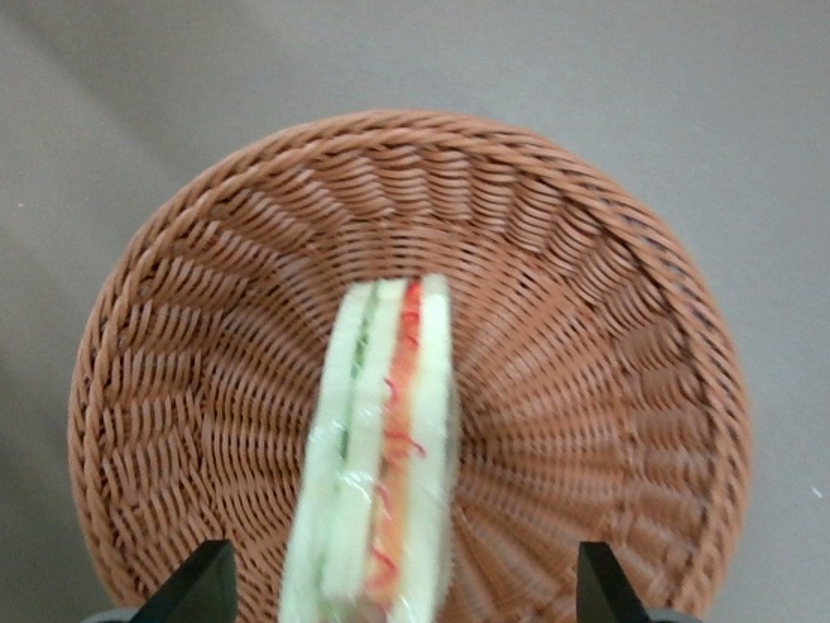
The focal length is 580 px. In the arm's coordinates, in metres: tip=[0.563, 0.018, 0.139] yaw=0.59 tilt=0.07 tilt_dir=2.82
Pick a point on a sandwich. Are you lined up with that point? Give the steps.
Sandwich: at (378, 469)
Where the gripper would land: (421, 507)
Error right in the picture ≈ -0.015 m
Error up in the picture ≈ 0.011 m
Picture right, in the arm's axes = (cos(yaw), sin(yaw)) = (cos(0.59), sin(0.59)) = (0.831, 0.556)
Picture up, in the arm's axes = (-sin(yaw), cos(yaw)) = (-0.556, 0.831)
Move = error right × picture right + error up × picture up = -0.015 × (0.831, 0.556) + 0.011 × (-0.556, 0.831) = (-0.019, 0.001) m
Goal = tip + move = (0.563, 0.018) + (-0.019, 0.001) = (0.544, 0.019) m
Length of the move = √((-0.019)² + 0.001²) = 0.019 m
Lined up (within 0.02 m)? 0.019 < 0.02, so yes
